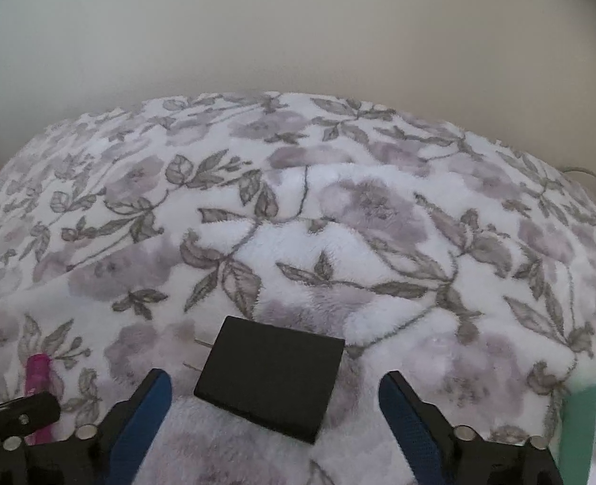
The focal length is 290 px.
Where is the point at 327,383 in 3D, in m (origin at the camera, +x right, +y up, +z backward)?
(0.011, -0.047, -0.089)

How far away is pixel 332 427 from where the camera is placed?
0.105 metres

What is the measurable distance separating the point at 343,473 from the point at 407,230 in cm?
13.7

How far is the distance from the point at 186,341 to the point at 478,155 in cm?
28.9

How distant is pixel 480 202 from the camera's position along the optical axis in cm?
19.2

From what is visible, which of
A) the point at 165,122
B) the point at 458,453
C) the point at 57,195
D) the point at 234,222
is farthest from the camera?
the point at 165,122

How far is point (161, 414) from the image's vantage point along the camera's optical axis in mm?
83

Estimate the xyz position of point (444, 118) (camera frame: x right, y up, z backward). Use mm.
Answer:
(177, 156, -300)

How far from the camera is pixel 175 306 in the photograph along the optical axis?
0.472ft

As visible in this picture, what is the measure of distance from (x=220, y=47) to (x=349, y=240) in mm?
329

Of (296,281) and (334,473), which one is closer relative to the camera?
(334,473)

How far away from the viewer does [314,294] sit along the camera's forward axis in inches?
5.65

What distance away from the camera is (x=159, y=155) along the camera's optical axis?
0.820 feet

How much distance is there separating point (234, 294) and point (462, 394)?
126mm

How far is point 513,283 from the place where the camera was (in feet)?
0.484

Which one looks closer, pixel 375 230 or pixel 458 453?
pixel 458 453

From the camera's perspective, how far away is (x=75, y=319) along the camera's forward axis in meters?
0.138

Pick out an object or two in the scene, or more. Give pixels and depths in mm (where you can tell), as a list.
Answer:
- black plug adapter (270, 378): 94 mm
- teal tray (576, 411)
